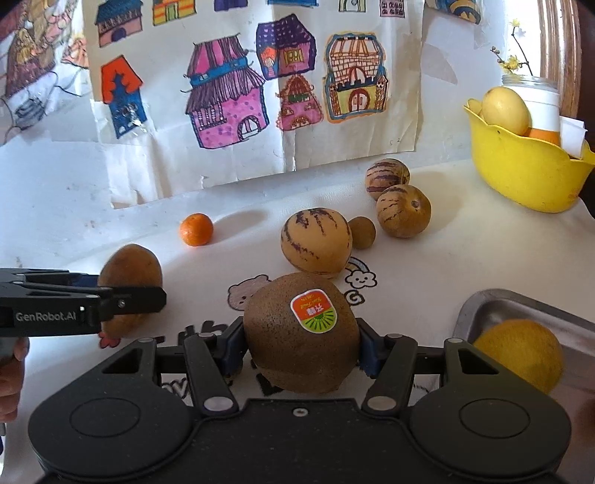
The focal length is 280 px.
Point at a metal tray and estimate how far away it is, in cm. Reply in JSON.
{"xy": [494, 309], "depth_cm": 16.0}
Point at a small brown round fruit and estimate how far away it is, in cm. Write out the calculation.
Location: (362, 232)
Opposite edges: (359, 216), (366, 249)
Size in pixels = √((366 − 359)² + (249 − 216)²) = 34 px
True size ≈ 2.8 cm
Distance from the camera = focal length × true size / size in pixels = 280 × 2.8 / 34 = 23.1 cm
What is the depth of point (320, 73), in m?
0.235
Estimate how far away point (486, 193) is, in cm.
28.7
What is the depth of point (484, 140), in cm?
25.0
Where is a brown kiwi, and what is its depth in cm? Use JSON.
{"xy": [301, 335], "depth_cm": 10.4}
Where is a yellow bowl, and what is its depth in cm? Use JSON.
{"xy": [528, 171], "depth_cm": 21.3}
